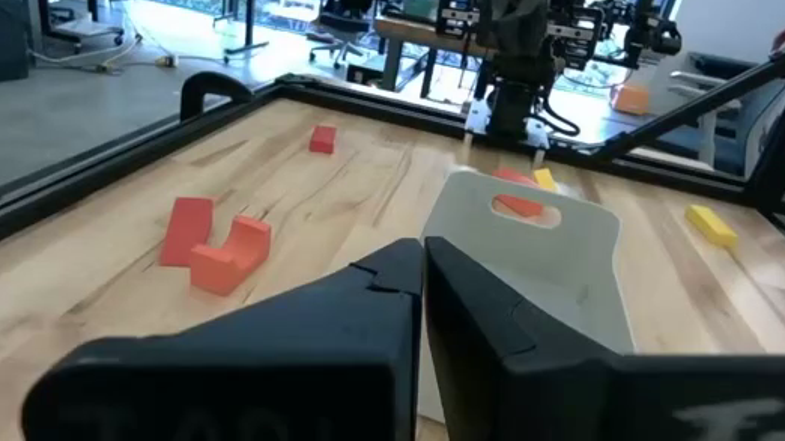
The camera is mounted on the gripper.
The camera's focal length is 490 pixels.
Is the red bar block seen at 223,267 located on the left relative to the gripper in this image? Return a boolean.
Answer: true
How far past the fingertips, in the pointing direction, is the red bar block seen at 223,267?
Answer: Close to 198 mm.
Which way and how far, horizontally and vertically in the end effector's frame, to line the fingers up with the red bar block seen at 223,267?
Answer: It's 117 mm to the left and 120 mm down.
